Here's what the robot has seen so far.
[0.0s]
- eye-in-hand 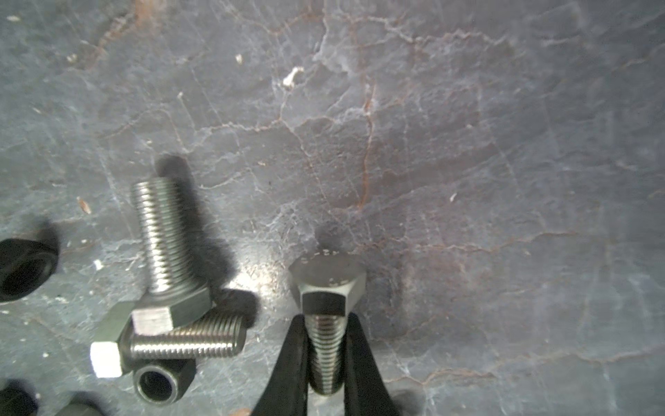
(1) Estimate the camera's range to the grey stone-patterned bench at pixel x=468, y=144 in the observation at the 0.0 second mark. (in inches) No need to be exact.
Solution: 3 inches
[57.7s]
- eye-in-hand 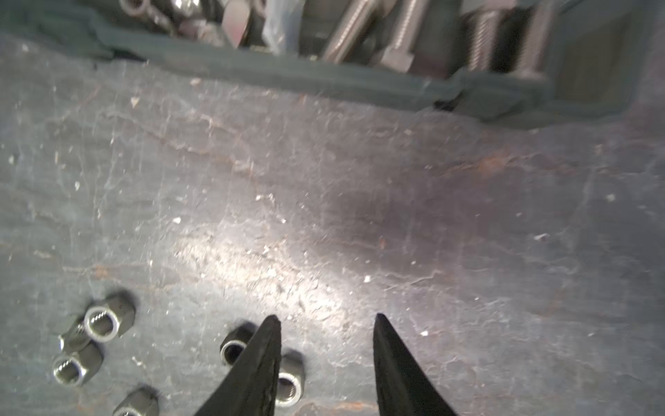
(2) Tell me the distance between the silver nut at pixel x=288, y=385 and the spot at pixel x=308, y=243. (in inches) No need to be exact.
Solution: 4 inches
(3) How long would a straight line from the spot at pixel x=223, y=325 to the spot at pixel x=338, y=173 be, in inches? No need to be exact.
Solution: 5 inches
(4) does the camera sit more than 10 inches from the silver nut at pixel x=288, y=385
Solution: no
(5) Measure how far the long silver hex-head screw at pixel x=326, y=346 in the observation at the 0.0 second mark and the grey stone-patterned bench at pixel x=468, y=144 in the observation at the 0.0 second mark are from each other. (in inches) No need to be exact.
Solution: 3 inches
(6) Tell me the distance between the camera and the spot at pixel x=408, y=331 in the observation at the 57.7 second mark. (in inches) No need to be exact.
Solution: 6 inches
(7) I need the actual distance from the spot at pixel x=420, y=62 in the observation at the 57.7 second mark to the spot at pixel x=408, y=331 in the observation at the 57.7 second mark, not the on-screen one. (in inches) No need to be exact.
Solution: 6 inches
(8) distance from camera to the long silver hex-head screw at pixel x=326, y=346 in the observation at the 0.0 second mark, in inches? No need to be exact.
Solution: 3 inches
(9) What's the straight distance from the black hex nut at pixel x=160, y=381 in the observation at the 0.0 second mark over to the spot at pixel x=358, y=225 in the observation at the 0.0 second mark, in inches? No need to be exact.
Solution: 4 inches
